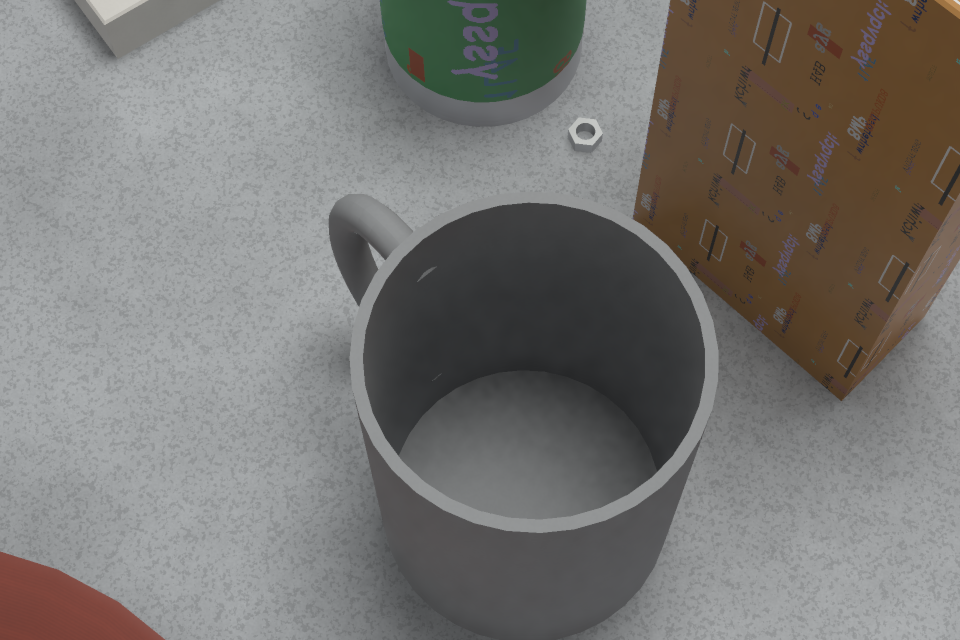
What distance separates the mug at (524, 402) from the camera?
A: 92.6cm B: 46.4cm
B
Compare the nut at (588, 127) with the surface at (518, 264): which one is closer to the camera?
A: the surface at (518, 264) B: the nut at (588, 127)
A
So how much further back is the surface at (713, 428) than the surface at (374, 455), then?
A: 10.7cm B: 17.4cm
A
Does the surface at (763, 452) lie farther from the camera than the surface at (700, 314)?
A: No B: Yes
B
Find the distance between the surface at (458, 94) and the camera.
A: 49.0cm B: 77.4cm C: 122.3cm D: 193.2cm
A
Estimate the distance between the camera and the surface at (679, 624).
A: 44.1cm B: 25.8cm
A
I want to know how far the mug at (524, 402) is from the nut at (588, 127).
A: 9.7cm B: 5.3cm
A
